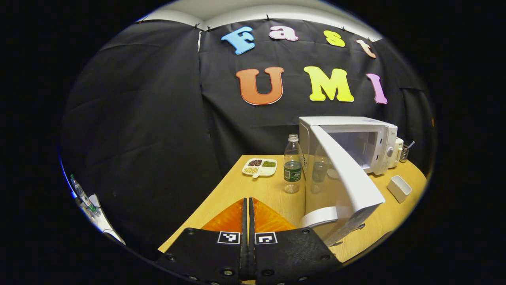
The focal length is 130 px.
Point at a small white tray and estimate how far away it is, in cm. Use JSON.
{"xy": [264, 171], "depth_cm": 53.6}
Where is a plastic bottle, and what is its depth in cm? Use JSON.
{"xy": [292, 172], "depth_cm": 36.1}
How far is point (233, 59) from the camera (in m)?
0.669
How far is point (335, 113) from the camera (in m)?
0.678
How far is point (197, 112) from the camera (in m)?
0.693
